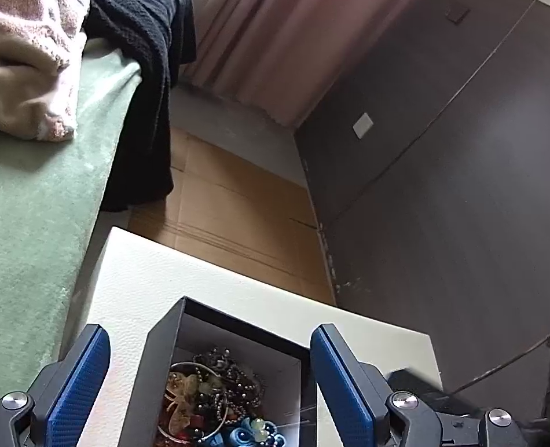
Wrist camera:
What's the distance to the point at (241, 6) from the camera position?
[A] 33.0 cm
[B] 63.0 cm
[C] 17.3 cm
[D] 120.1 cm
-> [D] 120.1 cm
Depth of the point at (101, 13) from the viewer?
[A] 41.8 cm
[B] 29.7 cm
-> [A] 41.8 cm
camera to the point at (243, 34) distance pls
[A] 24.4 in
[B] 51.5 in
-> [B] 51.5 in
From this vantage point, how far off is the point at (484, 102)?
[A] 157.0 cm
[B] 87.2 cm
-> [B] 87.2 cm
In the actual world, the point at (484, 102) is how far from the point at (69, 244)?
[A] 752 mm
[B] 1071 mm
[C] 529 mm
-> [B] 1071 mm
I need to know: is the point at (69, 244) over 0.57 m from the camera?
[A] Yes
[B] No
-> [B] No
